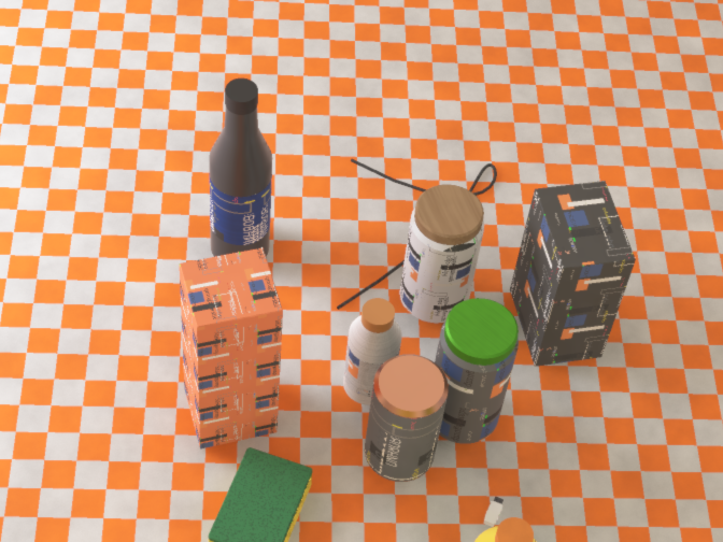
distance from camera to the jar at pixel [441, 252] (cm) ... 144
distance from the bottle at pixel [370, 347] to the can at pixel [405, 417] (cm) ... 10
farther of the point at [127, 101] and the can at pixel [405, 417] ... point at [127, 101]
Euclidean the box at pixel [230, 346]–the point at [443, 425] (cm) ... 24
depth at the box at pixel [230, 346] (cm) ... 131
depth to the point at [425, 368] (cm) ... 136
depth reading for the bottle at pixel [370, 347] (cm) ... 140
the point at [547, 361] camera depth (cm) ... 151
